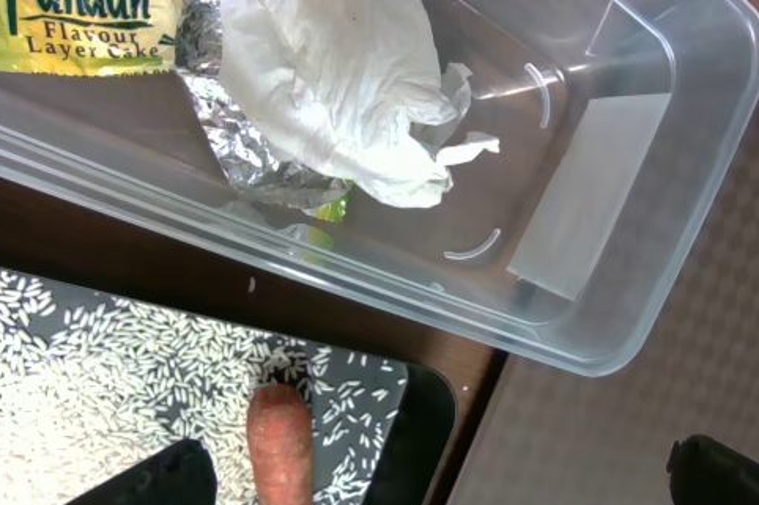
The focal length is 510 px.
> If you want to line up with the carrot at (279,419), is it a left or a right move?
left
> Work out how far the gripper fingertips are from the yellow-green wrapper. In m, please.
0.184
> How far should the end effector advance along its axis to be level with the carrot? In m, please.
0.094
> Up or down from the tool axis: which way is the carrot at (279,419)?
down
